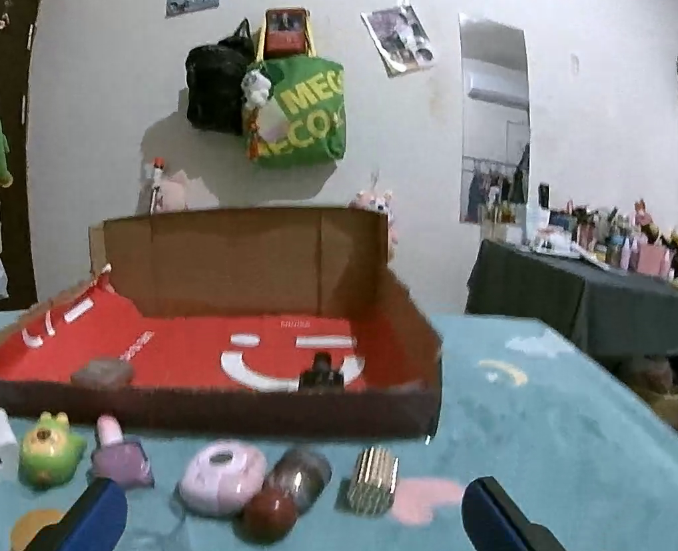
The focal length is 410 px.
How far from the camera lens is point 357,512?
7.42 inches

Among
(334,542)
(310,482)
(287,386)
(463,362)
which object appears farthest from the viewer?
(463,362)

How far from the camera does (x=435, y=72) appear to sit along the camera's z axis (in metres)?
1.39

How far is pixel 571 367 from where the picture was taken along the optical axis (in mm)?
396

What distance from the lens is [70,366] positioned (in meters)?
0.32

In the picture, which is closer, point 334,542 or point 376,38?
point 334,542

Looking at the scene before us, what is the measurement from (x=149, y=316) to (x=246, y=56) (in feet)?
3.48

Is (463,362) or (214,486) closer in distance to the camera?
(214,486)

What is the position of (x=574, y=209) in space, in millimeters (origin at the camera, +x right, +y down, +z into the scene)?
(935, -307, 1429)

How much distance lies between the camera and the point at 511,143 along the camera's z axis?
1.46 meters

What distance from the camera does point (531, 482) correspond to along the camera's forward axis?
0.21 metres

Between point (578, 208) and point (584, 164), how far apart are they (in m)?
0.24

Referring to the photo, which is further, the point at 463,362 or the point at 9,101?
the point at 9,101

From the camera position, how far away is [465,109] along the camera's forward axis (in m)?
1.42

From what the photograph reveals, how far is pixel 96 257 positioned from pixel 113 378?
22.7 cm

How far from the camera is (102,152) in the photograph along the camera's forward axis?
1.35 meters

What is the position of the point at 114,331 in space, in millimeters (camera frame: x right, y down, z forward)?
(-253, 55, 411)

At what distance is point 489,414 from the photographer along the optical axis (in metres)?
0.30

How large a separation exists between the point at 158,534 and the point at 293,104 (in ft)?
4.13

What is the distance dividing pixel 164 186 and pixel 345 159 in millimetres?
639

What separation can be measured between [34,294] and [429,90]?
1.78m

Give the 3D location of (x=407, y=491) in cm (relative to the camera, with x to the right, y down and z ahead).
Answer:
(4.2, 12.0, 20.6)

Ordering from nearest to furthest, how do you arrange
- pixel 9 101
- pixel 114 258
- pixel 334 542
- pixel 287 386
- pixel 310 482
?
pixel 334 542
pixel 310 482
pixel 287 386
pixel 114 258
pixel 9 101
